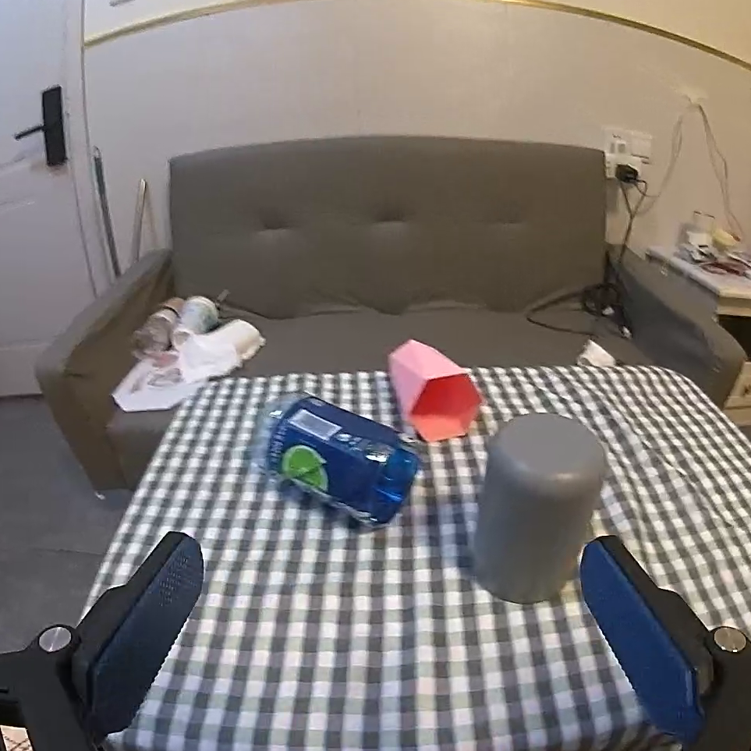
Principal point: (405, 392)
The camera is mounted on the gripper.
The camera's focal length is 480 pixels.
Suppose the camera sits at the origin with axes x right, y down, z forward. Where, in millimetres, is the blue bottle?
(-24, 37, 303)
